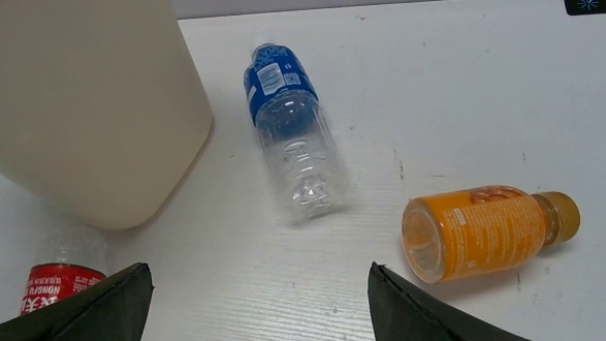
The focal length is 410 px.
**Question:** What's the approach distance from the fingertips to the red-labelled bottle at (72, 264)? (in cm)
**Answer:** 10.4 centimetres.

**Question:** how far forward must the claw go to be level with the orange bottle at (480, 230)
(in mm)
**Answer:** 85 millimetres.

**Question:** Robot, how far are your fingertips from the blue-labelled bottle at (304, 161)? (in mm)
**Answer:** 186 millimetres.

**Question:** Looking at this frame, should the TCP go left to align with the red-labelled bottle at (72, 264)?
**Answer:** Yes.

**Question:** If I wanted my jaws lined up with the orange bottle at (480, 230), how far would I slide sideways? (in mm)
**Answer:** 140 millimetres to the right.

